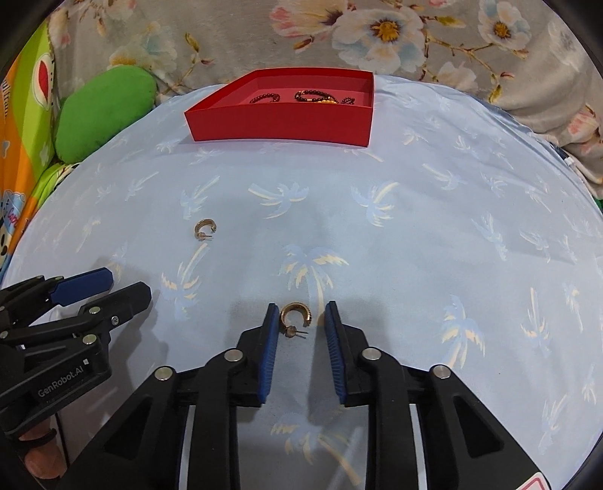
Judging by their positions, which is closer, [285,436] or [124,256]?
[285,436]

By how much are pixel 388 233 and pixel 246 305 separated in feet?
0.354

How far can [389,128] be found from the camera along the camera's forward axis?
0.268 m

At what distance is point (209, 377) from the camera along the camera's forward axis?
0.211 feet

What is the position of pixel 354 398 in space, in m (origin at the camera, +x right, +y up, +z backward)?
(0.016, -0.047, -0.064)

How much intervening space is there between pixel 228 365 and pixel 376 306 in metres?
0.088

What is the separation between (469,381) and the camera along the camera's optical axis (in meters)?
0.093

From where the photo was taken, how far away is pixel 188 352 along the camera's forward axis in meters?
0.116

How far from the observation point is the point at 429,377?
0.063 metres

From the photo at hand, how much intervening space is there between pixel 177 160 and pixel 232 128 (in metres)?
0.080

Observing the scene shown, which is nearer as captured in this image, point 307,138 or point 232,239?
point 232,239

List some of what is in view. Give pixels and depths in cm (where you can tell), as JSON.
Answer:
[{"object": "pale blue palm-print cloth", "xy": [414, 233], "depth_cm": 15.7}, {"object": "small gold hoop earring", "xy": [295, 316]}]

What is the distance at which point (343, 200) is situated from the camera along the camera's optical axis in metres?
0.181

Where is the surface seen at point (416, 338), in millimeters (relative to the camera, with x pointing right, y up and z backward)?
(63, -47, -113)

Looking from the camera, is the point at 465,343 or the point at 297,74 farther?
the point at 297,74

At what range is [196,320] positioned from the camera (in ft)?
0.422

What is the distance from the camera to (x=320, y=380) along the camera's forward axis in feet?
0.345

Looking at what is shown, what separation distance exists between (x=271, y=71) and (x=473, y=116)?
420 mm
